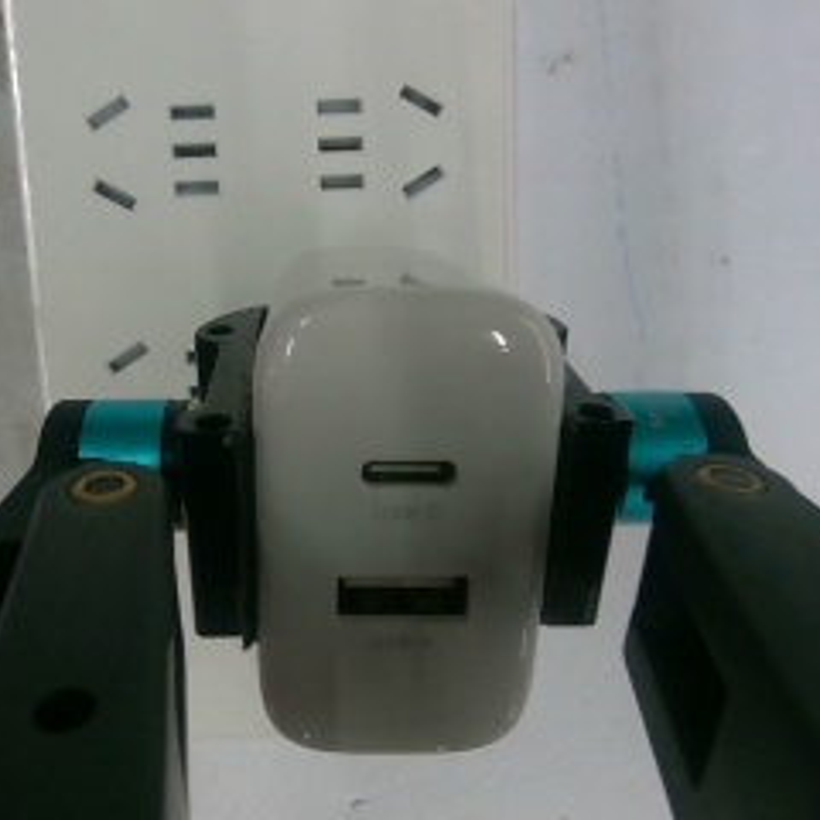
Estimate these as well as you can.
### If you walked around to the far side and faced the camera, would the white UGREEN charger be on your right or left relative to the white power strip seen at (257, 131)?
left

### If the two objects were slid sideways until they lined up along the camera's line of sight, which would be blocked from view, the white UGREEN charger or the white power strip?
the white power strip

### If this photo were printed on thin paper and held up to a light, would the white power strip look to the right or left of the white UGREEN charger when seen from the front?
left

